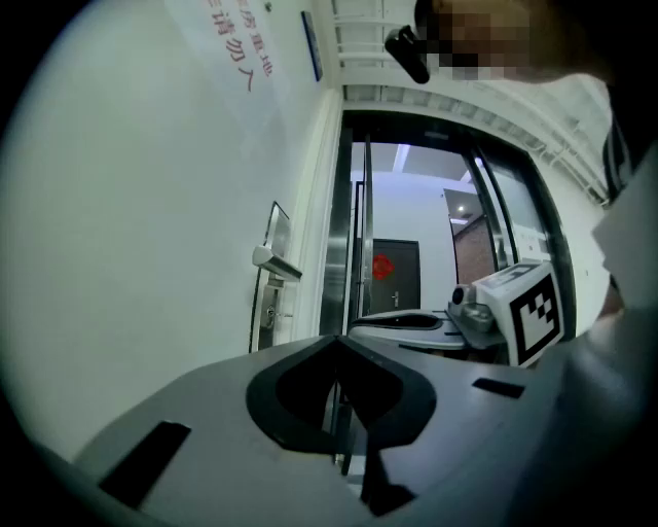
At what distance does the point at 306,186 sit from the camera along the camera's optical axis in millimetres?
368

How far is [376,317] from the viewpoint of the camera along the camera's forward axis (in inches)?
6.05

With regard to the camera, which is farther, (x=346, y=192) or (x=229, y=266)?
(x=346, y=192)

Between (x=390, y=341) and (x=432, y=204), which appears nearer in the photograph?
(x=390, y=341)

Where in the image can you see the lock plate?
[273,278]

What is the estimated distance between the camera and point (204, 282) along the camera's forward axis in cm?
14.2

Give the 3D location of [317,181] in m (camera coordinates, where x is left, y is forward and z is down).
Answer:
(0.037, 0.390, -0.218)

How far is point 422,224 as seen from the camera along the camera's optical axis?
3.317m

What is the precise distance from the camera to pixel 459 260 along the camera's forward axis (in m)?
3.320

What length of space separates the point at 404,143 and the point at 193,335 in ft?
4.894

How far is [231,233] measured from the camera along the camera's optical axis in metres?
0.179

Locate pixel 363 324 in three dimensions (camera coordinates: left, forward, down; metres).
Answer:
(-0.031, 0.142, 0.060)

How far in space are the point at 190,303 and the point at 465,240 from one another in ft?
16.138

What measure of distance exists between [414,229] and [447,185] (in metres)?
1.725

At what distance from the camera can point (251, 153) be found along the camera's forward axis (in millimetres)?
182

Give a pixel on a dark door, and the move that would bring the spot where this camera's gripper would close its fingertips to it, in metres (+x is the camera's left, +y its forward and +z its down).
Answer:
[396, 274], offset (-1.487, 3.274, 0.216)

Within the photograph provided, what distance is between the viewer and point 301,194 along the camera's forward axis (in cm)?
36.4

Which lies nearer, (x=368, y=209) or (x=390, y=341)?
(x=390, y=341)

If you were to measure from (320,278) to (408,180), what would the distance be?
4.137 metres
